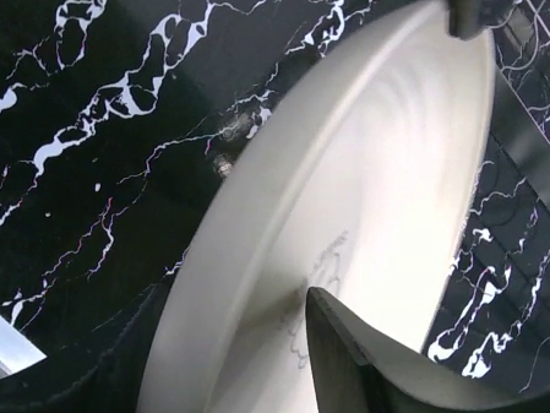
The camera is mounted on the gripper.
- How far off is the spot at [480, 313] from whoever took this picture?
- The depth is 0.396 m.
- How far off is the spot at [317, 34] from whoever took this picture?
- The depth is 0.352 m.
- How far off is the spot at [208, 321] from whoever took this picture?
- The depth is 0.080 m.
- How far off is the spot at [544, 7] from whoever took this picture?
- The depth is 0.496 m.
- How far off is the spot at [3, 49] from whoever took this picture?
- The depth is 0.246 m.
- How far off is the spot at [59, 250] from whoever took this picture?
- The depth is 0.245 m.
